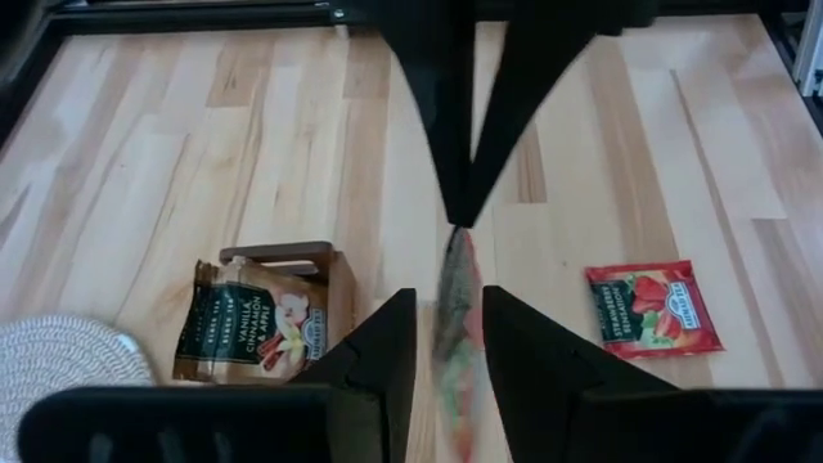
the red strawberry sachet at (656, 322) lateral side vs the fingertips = right
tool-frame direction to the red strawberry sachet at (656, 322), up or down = down
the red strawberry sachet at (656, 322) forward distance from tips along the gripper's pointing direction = 145 millimeters
